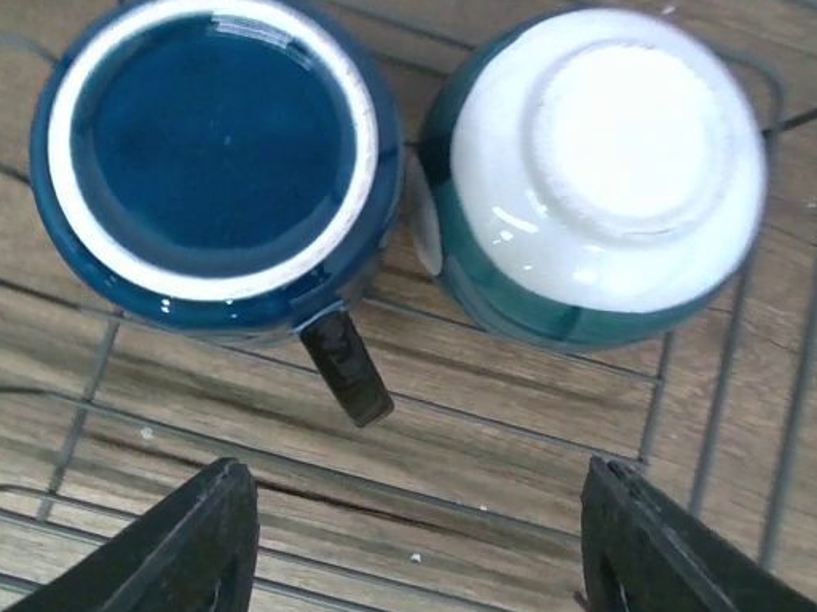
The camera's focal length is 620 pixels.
The end effector points straight at the dark blue mug at 214,153 after shifting 0.046 m to the left and 0.037 m up.
Measured along the approach axis, the fingertips are short of the dark blue mug at 214,153 by 0.064 m.
Seen from the wrist camera, the blue-and-white cup at 597,177 is offset from the fingertips by 0.046 m to the right.
Measured sideways from the fingers, the position of the rack at 805,370 is 0.160 m to the right.
Relative to the camera, the blue-and-white cup at 597,177 sits at a depth of 0.164 m.
Relative to where the jaws point in the wrist view, the blue-and-white cup at 597,177 is 0.025 m up.
